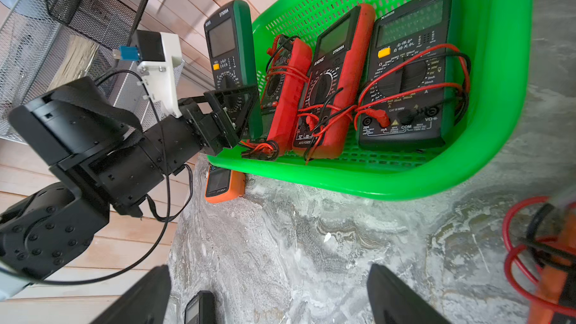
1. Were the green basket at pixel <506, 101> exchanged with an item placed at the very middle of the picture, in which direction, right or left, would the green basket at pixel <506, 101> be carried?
left
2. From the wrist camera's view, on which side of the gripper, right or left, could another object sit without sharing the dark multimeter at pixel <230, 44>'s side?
right
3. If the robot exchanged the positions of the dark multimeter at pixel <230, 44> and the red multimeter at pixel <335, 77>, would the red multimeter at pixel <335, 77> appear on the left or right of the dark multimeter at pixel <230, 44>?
left
